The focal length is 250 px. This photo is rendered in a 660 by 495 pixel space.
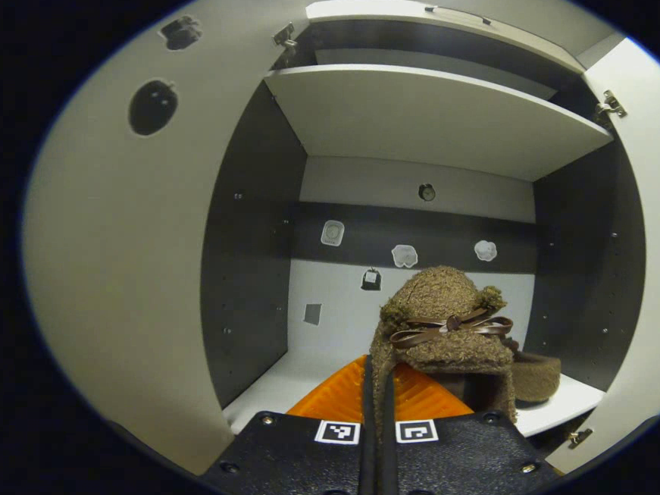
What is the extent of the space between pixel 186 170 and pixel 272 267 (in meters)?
0.239

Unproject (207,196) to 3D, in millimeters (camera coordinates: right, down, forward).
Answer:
(-95, -42, 165)

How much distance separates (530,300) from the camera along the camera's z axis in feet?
1.122

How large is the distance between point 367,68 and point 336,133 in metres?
0.159

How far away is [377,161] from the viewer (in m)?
0.421

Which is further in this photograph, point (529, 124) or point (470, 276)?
point (470, 276)

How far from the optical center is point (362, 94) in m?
0.243

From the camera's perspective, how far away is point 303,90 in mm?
246

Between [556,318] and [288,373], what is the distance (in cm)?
46.0

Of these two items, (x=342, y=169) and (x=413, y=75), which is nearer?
(x=413, y=75)

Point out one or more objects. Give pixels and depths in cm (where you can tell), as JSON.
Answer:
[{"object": "fuzzy brown slipper", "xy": [445, 327]}, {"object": "open shoe cabinet", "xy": [258, 227], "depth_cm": 30.2}, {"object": "back panel", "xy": [417, 186], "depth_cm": 40.3}]

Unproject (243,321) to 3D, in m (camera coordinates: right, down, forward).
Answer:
(-0.109, 0.100, 0.271)

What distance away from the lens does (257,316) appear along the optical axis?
309mm

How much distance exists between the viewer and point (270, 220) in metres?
0.335

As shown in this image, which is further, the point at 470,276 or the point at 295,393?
the point at 470,276

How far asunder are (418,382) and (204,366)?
0.161 m

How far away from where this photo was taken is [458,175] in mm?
389

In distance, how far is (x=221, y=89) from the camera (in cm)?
13.9
